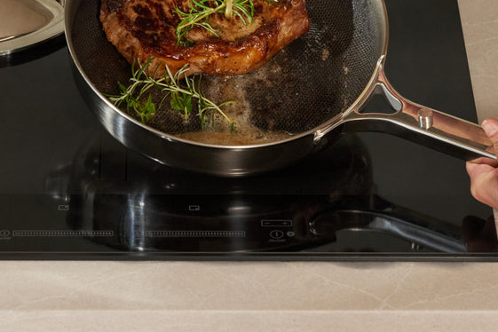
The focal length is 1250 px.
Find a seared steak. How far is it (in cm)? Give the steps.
Pixel: (204, 51)
Endpoints: (99, 11), (305, 31)
Apparent size = √((305 - 99)² + (31 - 11)²) = 207 px
Real size ≈ 18.6 cm
Distance = focal length × real size / apparent size = 1250 × 18.6 / 207 = 112.3 cm
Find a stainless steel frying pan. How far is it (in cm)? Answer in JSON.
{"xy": [289, 79], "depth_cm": 112.2}
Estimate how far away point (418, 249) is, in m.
0.97
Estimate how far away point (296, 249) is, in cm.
97.2
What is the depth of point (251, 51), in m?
1.10
